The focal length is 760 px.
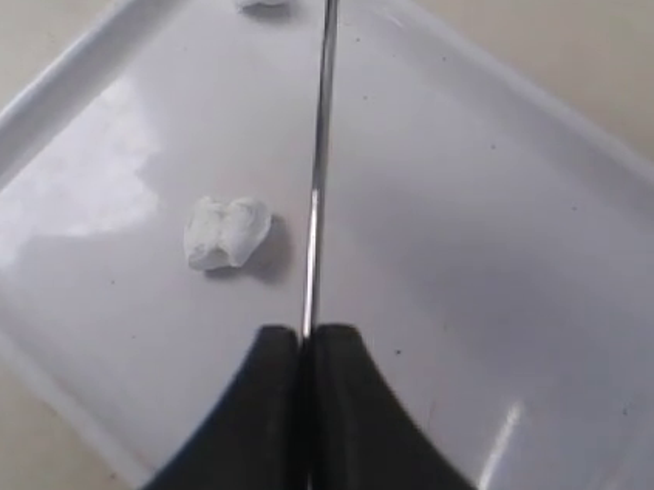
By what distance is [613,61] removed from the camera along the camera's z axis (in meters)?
0.290

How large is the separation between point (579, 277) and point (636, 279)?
0.019 meters

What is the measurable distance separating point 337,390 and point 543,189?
198mm

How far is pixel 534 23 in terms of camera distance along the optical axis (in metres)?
0.294

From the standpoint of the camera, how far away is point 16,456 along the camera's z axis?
260 mm

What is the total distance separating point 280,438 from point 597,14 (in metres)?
0.261

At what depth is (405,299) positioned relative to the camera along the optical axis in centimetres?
26.7

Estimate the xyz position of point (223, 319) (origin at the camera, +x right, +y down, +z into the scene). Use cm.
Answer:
(-3.6, 2.6, 26.7)

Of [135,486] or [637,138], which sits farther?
[637,138]

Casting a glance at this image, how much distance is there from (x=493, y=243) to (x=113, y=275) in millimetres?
135

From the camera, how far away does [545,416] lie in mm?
257

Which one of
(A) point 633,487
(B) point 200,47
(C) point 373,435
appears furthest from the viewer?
(B) point 200,47

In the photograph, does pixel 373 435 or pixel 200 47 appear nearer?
pixel 373 435

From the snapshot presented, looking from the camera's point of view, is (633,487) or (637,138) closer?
(633,487)

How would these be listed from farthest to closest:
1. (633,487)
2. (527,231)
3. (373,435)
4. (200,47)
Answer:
1. (200,47)
2. (527,231)
3. (633,487)
4. (373,435)

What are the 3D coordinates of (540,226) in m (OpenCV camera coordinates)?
(0.075, -0.007, 0.272)

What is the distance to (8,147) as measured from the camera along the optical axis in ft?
0.921

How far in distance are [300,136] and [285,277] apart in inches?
2.11

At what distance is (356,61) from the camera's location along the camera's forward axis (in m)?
0.289

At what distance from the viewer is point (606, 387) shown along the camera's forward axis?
0.259 meters

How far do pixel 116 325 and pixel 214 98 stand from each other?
9.1 cm

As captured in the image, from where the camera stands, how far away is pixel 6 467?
10.20 inches

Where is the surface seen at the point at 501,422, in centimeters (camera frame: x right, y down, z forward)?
(5.7, 5.8, 25.7)
